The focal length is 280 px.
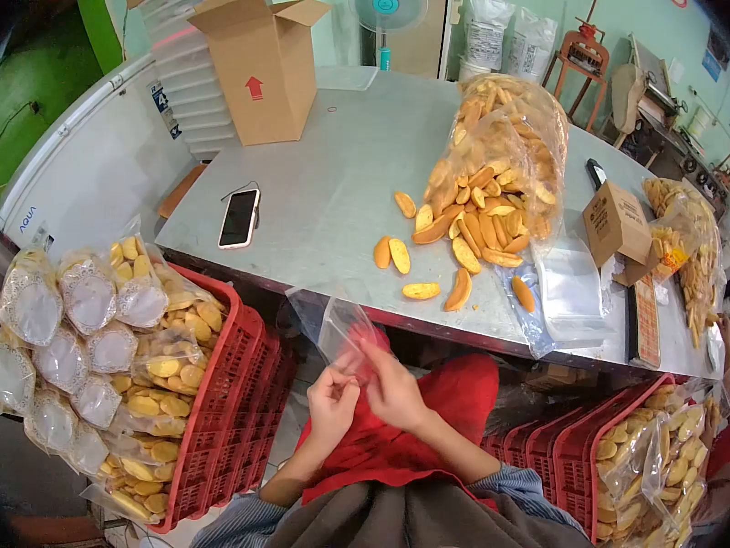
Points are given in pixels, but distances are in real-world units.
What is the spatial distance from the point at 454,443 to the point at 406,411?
0.088 metres

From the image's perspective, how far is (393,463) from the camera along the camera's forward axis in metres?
0.407

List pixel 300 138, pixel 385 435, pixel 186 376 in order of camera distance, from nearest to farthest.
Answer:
pixel 186 376, pixel 385 435, pixel 300 138

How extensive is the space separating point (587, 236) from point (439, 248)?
0.482 meters

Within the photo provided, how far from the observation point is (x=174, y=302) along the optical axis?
426 millimetres

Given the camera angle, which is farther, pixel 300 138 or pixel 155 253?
pixel 300 138

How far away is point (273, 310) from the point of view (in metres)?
0.925

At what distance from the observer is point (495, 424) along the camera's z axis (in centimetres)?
84.6

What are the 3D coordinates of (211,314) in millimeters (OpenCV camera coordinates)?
(-290, 75, 470)

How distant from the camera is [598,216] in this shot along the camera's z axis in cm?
55.2

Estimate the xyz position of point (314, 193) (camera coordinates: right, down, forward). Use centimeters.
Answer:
(-12.4, -20.0, 66.9)

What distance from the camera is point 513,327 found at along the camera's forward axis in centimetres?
48.8

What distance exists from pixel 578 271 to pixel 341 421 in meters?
0.601

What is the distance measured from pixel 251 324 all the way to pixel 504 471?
597mm

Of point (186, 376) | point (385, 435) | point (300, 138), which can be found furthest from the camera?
point (300, 138)

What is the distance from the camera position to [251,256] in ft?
1.913

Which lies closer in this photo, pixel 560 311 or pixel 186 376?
pixel 186 376

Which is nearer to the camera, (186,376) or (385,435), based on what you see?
(186,376)

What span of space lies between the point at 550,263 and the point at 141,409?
0.888 m

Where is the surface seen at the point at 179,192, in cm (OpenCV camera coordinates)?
(-74.9, -33.4, 92.2)

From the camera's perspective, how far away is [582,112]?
2.008 meters

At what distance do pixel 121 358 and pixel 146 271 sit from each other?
0.552 feet

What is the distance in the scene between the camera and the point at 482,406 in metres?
0.510
